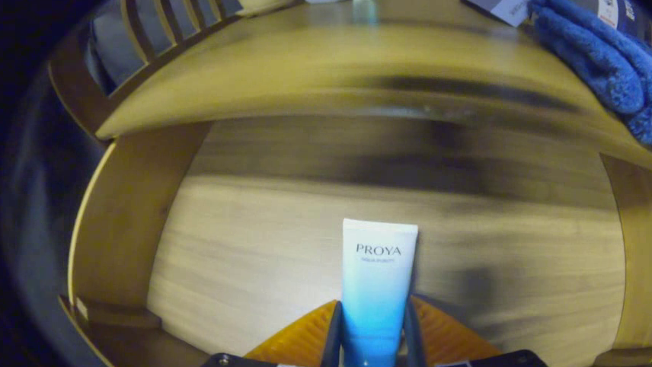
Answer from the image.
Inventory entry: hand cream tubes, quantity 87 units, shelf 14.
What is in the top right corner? A fuzzy blue cloth
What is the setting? Inside an open wooden drawer
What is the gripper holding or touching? A white and blue PROYA tube
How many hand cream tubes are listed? The entry lists 87 units of hand cream tubes.
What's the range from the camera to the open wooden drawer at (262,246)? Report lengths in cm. around 19.6 cm
